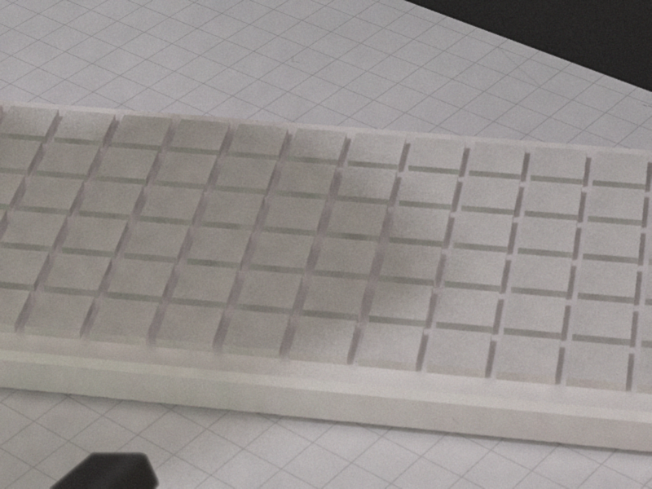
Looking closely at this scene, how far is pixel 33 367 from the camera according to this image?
583mm

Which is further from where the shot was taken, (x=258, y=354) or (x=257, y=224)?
(x=257, y=224)

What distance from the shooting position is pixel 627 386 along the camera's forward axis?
564 mm

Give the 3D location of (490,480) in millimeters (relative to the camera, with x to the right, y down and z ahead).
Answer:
(44, 63, 556)

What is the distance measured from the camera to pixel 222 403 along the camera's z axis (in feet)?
1.90

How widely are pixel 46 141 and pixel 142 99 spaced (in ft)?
0.18

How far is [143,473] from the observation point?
1.179 ft

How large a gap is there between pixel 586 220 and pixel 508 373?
7.9cm

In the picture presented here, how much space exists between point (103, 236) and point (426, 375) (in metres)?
0.11

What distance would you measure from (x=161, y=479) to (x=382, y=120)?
0.19 m

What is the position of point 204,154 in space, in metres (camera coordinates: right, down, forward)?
(-0.038, -0.028, 0.659)

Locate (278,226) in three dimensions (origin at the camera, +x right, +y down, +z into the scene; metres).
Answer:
(-0.014, -0.005, 0.623)

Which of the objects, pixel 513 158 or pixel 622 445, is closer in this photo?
pixel 622 445

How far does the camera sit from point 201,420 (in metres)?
0.58

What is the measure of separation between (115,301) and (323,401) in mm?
69

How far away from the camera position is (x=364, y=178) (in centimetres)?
64.2

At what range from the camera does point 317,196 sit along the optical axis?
25.07 inches

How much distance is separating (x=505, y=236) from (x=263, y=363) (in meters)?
0.09

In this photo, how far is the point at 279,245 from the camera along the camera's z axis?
2.018 feet

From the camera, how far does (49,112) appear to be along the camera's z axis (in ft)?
2.22
